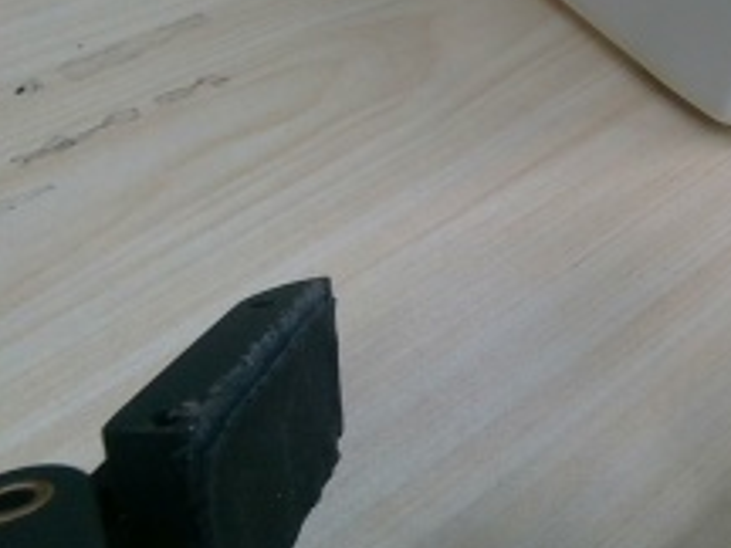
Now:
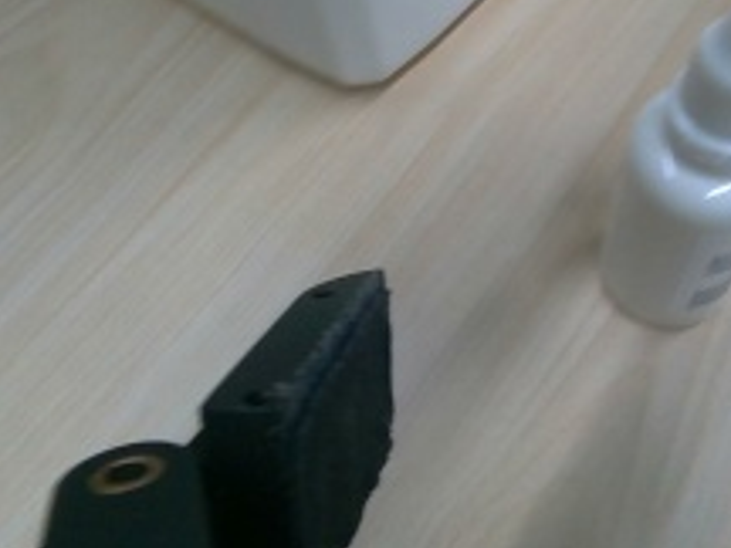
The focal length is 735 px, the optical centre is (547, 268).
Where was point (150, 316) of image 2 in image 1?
[484, 282]
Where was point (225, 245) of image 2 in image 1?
[569, 237]
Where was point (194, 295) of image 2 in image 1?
[531, 276]
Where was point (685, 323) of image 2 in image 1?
out of view
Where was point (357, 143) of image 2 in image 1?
[715, 179]
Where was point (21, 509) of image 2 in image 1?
hidden
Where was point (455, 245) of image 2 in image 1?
out of view
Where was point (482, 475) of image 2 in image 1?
out of view
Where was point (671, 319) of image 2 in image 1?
out of view
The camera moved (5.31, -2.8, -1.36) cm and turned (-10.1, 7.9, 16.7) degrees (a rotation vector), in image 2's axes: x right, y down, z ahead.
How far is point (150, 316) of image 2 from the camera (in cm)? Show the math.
Match in image 1: (484, 282)
Lens distortion: small
With the camera's turn undone = (484, 282) rotated by (10.1, -7.9, -16.7) degrees = (368, 185)
Parallax in x = 368 − 150 = 218 px
Pixels from centre = 368 − 547 = -179 px
Depth = (focal length × move right − pixels from centre × move ahead) ÷ parallax = (735 × 5.31 − (-179) × (-1.36)) ÷ 218 = (3902.85 − 243.44) ÷ 218 = 3659.41 ÷ 218 = 16.8 cm
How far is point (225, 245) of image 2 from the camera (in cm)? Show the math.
Match in image 1: (569, 237)
Lens distortion: small
With the camera's turn undone = (569, 237) rotated by (10.1, -7.9, -16.7) degrees = (438, 116)
Parallax in x = 438 − 225 = 213 px
Pixels from centre = 438 − 547 = -109 px
Depth = (focal length × move right − pixels from centre × move ahead) ÷ parallax = (735 × 5.31 − (-109) × (-1.36)) ÷ 213 = (3902.85 − 148.24) ÷ 213 = 3754.61 ÷ 213 = 17.6 cm
